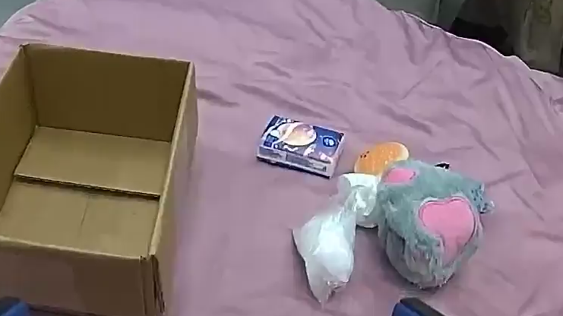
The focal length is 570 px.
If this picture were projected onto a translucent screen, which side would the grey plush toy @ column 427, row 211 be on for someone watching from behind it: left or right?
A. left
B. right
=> A
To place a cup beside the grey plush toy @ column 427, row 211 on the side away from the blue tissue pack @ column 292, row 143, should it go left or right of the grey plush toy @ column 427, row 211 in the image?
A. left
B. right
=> B
